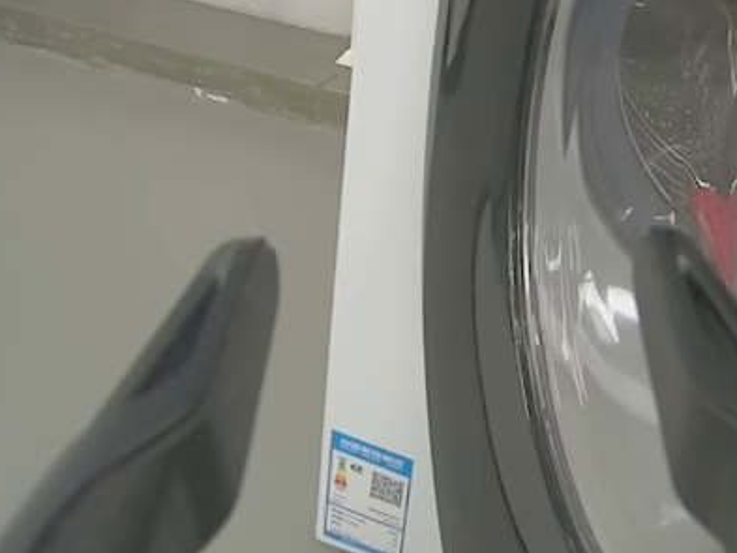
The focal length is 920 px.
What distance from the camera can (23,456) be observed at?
86.8cm

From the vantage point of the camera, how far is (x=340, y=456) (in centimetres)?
72.0

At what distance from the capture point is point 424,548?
2.352ft

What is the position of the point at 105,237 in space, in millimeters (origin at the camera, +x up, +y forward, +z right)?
(51, 1195, -321)

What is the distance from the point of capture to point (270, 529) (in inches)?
32.26

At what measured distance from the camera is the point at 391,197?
0.59 metres

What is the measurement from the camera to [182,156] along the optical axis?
1399 mm

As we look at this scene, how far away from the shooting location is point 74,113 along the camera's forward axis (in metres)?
1.51

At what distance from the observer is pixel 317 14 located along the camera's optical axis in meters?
1.65

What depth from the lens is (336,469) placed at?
28.72 inches
